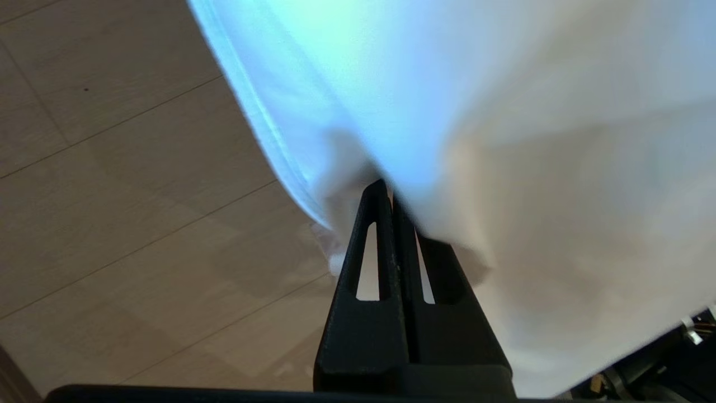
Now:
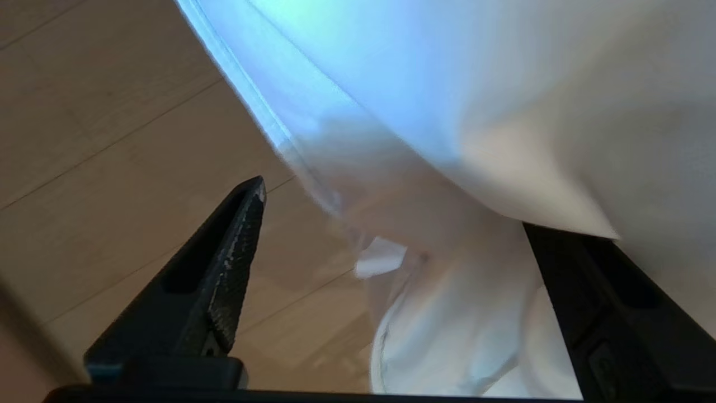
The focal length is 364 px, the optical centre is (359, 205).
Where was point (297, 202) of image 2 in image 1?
[269, 208]
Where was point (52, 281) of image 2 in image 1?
[3, 276]
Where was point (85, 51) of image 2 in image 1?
[65, 45]
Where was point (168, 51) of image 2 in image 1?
[151, 53]
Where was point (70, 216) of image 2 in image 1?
[31, 209]
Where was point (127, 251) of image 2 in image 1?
[90, 248]
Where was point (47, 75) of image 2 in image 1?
[21, 64]
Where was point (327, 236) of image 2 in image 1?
[297, 244]
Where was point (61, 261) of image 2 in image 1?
[16, 255]
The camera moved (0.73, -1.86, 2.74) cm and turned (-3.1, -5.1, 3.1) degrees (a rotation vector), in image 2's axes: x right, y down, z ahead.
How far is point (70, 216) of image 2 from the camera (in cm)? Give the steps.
In image 1: (31, 209)
Lens distortion: small
Without the rotation = (31, 209) rotated by (3.1, 5.1, -3.1) degrees = (86, 205)
Disparity in x = 86 - 70 = 16 px
Pixels from centre = 86 - 359 = -273 px
Depth = (focal length * move right - pixels from centre * move ahead) / disparity = (364 * 0.73 - (-273) * 2.74) / 16 = (265.72 - (-748.02)) / 16 = 1013.74 / 16 = 63.4 cm
